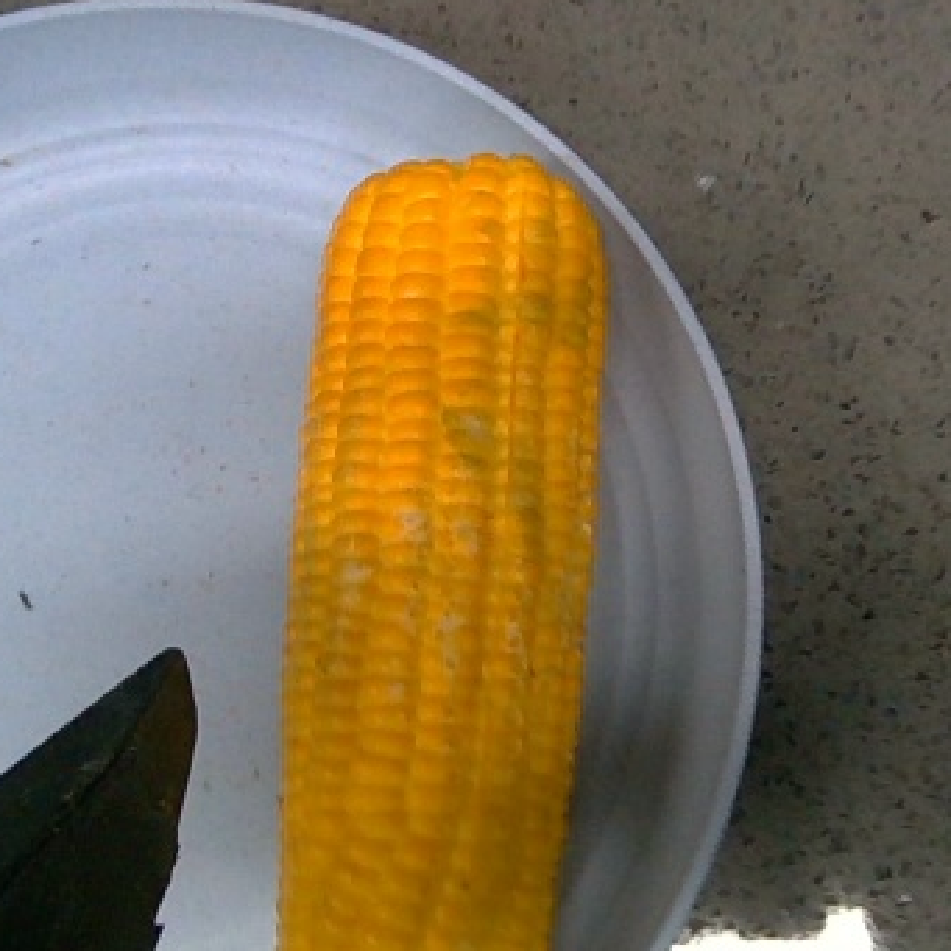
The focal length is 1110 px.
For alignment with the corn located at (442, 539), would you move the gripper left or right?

Left

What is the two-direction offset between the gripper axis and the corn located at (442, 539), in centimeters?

Left by 2.3 cm; down by 2.9 cm

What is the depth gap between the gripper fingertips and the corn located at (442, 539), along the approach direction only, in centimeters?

6.1 cm

